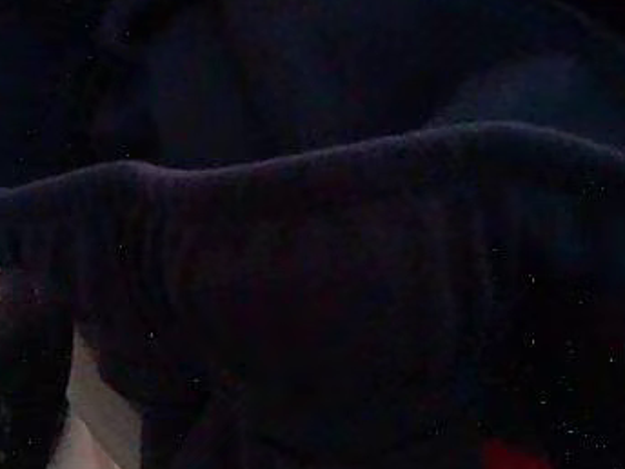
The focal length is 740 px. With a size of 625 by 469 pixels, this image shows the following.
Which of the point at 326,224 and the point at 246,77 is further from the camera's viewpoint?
the point at 246,77

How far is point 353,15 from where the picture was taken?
0.327ft

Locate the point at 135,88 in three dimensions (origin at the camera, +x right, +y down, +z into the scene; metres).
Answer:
(-0.031, -0.026, 0.130)

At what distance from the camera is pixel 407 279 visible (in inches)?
3.35

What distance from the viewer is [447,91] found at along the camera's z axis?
0.327 ft

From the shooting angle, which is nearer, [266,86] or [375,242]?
[375,242]

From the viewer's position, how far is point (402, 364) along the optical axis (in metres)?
0.091

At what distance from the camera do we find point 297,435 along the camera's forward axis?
9.9 centimetres

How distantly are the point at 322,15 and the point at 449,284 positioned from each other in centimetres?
4.0

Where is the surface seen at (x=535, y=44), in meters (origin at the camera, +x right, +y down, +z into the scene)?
(0.029, -0.024, 0.099)

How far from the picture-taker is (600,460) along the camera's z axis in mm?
80

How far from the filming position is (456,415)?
9.8 cm

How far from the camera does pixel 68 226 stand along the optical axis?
0.094m

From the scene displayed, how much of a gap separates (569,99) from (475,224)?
2.5 centimetres

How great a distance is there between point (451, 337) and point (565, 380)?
0.014 m

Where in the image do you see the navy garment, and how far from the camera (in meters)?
[300,295], 0.085 meters

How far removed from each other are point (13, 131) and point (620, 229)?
0.113m
